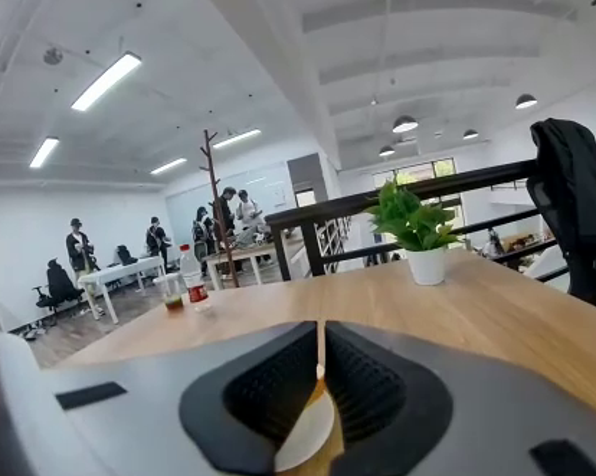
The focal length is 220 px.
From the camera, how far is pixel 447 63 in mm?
3222

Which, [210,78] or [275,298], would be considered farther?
[210,78]

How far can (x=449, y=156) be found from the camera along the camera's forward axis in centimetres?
541.5

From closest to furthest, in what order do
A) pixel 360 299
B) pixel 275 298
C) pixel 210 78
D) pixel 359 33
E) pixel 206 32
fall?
pixel 360 299 → pixel 275 298 → pixel 206 32 → pixel 359 33 → pixel 210 78

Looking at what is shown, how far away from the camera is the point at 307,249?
0.941 meters

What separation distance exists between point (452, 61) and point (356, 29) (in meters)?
2.523

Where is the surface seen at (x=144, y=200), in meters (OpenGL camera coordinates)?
(-4.758, 1.060, -6.047)

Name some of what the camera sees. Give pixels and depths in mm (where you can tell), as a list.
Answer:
- potted plant [416, 225]: 470 mm
- drink bottle [196, 278]: 690 mm
- office chair [589, 210]

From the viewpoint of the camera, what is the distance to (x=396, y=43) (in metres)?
2.840

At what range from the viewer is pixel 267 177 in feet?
18.436

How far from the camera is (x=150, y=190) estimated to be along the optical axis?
6.245m

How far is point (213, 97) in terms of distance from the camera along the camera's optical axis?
385.2 cm

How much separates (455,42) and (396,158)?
369.3 cm

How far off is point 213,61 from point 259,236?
3122 millimetres

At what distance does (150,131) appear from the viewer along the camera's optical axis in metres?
4.436

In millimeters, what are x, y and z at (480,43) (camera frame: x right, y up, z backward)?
(3614, 3891, -2491)

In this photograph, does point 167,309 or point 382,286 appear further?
point 167,309

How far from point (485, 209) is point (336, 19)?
7.011 m
